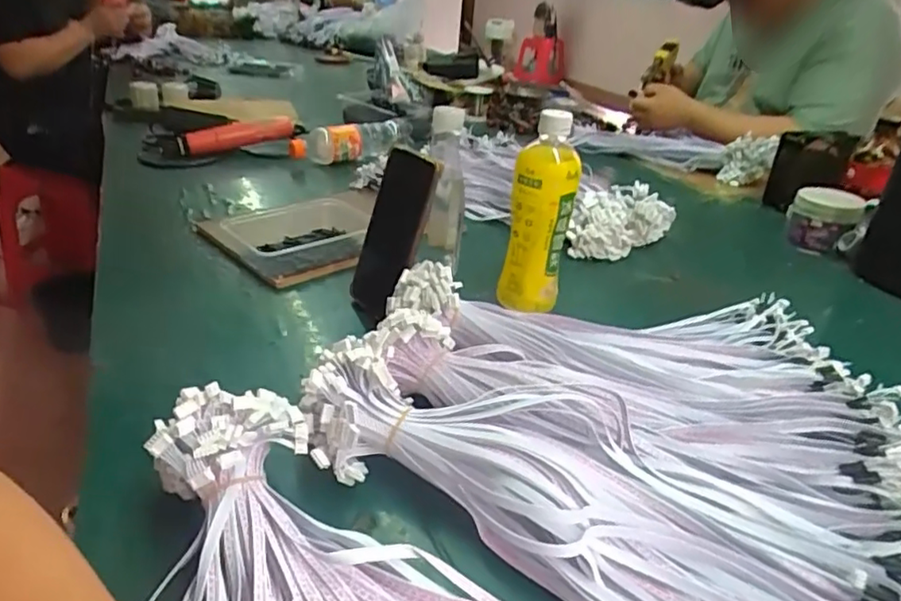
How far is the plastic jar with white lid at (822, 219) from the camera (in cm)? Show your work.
Edges: (786, 213), (866, 213)
True size ≈ 10.9 cm
Apparent size = 866 - 786 = 80 px
Focal length ≈ 620 px
Depth = focal length × true size / apparent size = 620 × 10.9 / 80 = 84.5 cm
